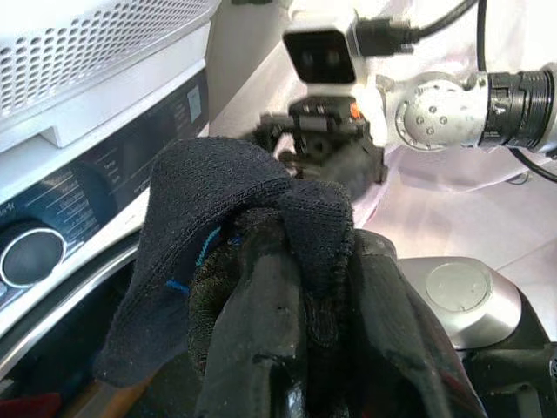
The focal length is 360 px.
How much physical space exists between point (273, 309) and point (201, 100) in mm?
407

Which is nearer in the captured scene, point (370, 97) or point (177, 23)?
point (370, 97)

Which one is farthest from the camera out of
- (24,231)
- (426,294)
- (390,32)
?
(426,294)

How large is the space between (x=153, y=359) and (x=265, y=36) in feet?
1.509

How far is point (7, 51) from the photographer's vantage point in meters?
0.163

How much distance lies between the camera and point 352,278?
7.0cm

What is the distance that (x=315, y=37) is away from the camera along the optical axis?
0.201 meters

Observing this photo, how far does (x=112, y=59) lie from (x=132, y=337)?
8.00 inches

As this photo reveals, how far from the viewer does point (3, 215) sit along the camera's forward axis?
0.247m

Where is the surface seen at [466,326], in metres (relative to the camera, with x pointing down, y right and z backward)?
(0.104, 0.161, -0.306)

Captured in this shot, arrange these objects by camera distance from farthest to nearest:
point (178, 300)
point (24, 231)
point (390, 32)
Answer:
point (24, 231), point (390, 32), point (178, 300)

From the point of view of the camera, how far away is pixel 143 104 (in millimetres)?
325

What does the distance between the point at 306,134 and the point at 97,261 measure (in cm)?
26.0

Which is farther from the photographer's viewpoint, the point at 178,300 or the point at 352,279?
the point at 178,300

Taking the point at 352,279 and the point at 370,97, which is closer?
the point at 352,279

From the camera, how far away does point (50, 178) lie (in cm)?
26.8

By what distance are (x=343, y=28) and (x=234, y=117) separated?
0.350m

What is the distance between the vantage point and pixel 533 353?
26.5cm

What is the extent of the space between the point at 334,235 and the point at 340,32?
0.517 ft

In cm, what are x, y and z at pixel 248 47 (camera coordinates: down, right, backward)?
(-23.1, -4.7, -50.6)

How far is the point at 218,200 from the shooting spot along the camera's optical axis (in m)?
0.099

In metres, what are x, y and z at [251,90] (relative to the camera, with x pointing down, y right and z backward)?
(-0.161, -0.040, -0.482)

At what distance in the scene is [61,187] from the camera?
280 millimetres
